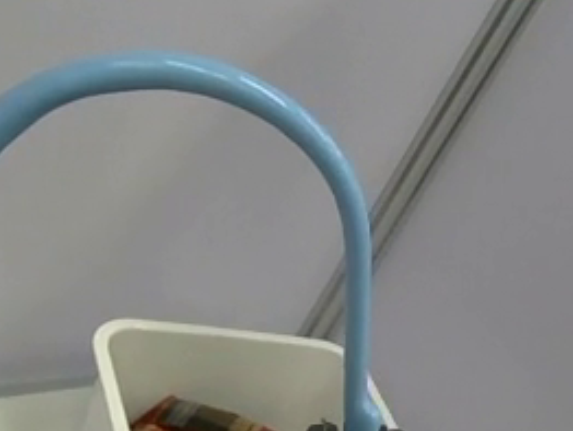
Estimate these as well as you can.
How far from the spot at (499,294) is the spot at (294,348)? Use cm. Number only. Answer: 23.7
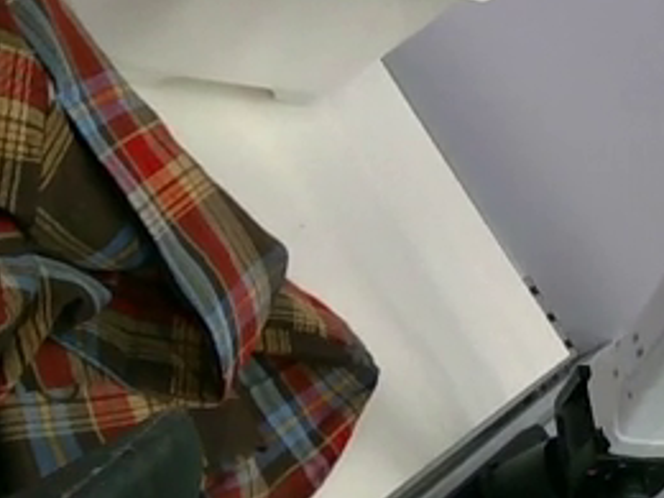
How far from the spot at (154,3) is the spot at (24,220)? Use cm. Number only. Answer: 21.1
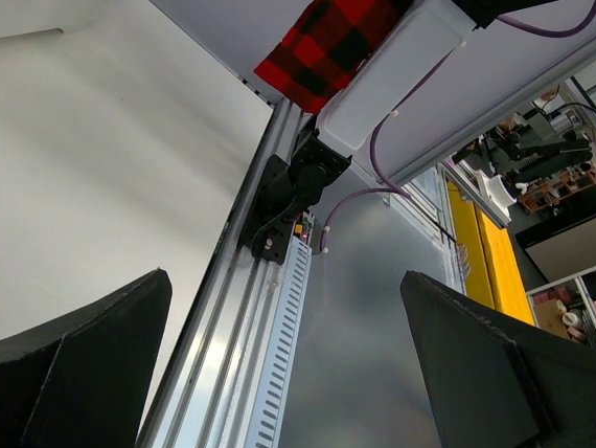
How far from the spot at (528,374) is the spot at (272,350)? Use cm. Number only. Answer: 42.6
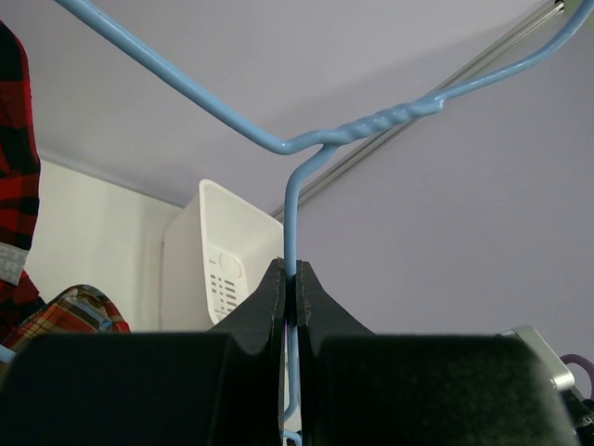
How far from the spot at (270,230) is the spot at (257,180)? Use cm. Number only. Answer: 15.3
